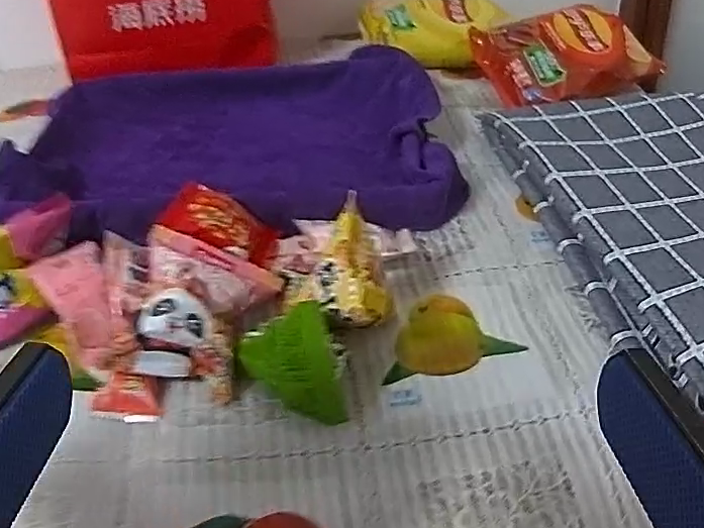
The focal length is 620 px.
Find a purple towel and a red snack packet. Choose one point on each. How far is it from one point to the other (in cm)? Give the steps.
Purple towel: at (281, 137), depth ≈ 53.8 cm
Red snack packet: at (208, 215), depth ≈ 38.6 cm
Gap in the image plane ≈ 6.6 cm
Depth gap = 53.8 - 38.6 = 15.2 cm
Straight-line distance = sqrt(gap in the image plane^2 + depth gap^2) = sqrt(6.6^2 + 15.2^2) = 16.6 cm
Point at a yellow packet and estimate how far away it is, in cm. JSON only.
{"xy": [426, 23], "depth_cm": 64.2}
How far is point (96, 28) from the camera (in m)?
0.588
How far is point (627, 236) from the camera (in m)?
0.372
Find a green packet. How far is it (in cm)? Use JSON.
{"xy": [292, 356], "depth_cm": 29.2}
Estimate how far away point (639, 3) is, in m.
0.729
